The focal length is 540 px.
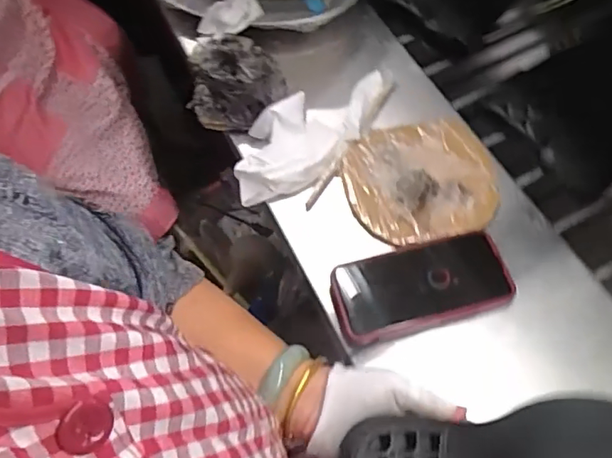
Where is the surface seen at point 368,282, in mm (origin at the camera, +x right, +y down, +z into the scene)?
(60, 51, 519)

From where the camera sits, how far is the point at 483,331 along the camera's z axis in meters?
0.498

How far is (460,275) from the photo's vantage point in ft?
1.657

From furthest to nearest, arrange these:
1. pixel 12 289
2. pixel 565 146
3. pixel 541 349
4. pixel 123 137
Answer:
pixel 123 137
pixel 565 146
pixel 541 349
pixel 12 289

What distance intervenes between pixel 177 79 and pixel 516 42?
2.955 ft

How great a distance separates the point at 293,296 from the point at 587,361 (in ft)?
1.525

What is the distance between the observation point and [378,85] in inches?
25.15

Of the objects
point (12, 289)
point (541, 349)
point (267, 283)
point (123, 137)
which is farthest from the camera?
point (123, 137)

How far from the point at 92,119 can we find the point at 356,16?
1.806ft

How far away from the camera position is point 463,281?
0.503 m

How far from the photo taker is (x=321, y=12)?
68.0 centimetres

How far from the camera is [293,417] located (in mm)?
415

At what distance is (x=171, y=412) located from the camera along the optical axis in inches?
10.49

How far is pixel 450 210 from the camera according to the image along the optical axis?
0.548 metres

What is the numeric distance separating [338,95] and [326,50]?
6.6 cm

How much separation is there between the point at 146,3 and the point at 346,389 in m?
1.034

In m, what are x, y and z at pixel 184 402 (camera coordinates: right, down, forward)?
(-0.062, 0.089, 0.276)

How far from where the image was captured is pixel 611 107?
2.036ft

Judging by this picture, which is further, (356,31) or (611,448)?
(356,31)

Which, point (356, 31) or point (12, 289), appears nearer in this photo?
point (12, 289)

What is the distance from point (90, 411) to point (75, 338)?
0.033m

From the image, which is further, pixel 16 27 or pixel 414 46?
pixel 16 27

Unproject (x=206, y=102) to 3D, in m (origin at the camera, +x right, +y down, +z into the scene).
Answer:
(-0.118, -0.150, 0.642)
